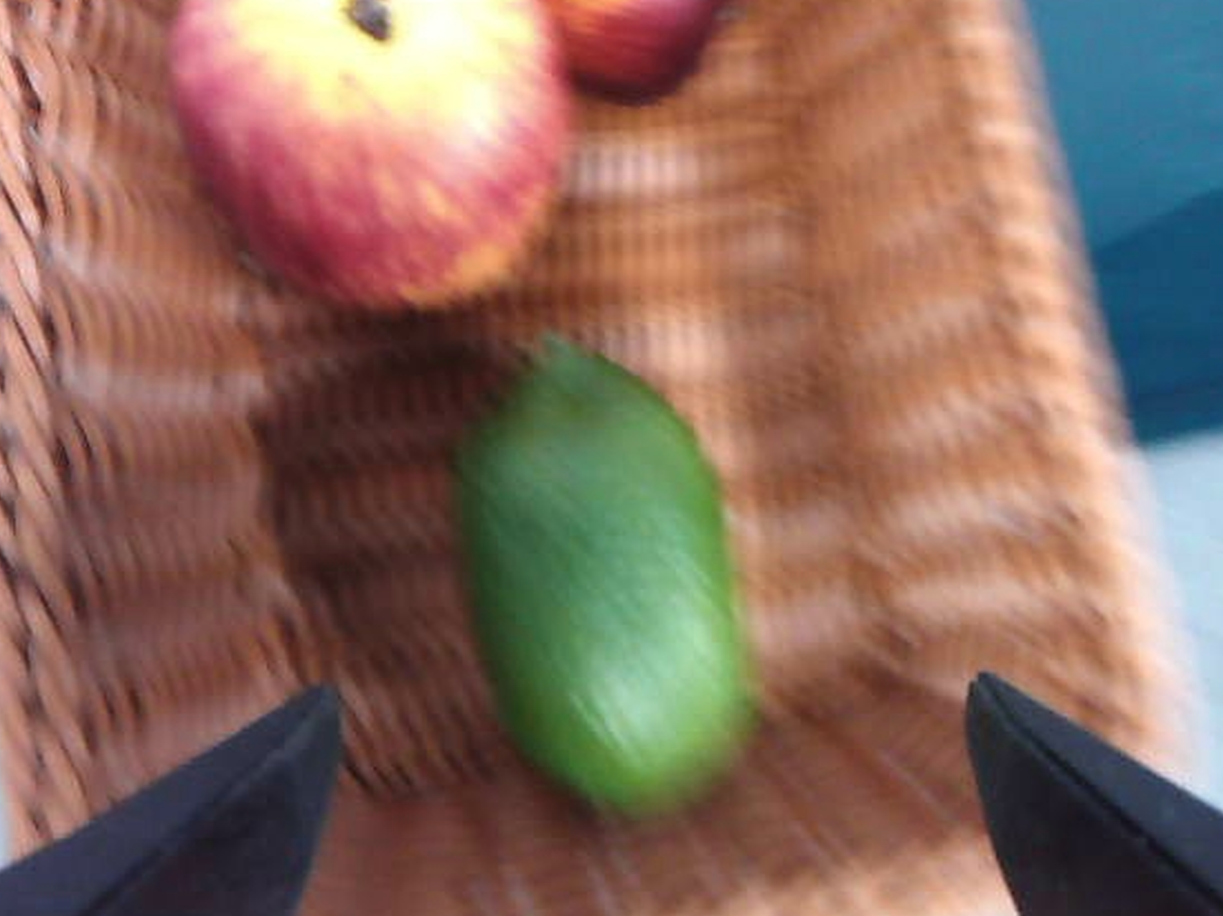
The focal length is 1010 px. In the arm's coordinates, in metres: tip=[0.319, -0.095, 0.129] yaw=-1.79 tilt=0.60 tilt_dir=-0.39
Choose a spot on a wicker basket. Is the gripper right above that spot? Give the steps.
Wicker basket: pixel (18, 488)
Spot straight below the gripper: (630, 707)
Error right in the picture ~ -0.097 m
Error up in the picture ~ 0.035 m
Picture right, in the arm's axes = (cos(yaw), sin(yaw)) = (cos(-1.79), sin(-1.79)) = (-0.217, -0.976)
Picture up, in the arm's axes = (-sin(yaw), cos(yaw)) = (0.976, -0.217)
Move = error right * picture right + error up * picture up = -0.097 * (-0.217, -0.976) + 0.035 * (0.976, -0.217) = (0.055, 0.087) m
Goal = tip + move = (0.319, -0.095) + (0.055, 0.087) = (0.374, -0.008) m
Length of the move = sqrt(0.055**2 + 0.087**2) = 0.103 m
Lined up (within 0.02 m)? 0.103 >= 0.02, so no
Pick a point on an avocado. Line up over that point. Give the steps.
Avocado: pixel (597, 588)
Spot straight below the gripper: (630, 707)
Error right in the picture ~ -0.006 m
Error up in the picture ~ 0.020 m
Picture right, in the arm's axes = (cos(yaw), sin(yaw)) = (cos(-1.79), sin(-1.79)) = (-0.217, -0.976)
Picture up, in the arm's axes = (-sin(yaw), cos(yaw)) = (0.976, -0.217)
Move = error right * picture right + error up * picture up = -0.006 * (-0.217, -0.976) + 0.020 * (0.976, -0.217) = (0.021, 0.002) m
Goal = tip + move = (0.319, -0.095) + (0.021, 0.002) = (0.340, -0.093) m
Length of the move = sqrt(0.021**2 + 0.002**2) = 0.021 m
Lined up to begin with (within 0.02 m)? 0.021 >= 0.02, so no
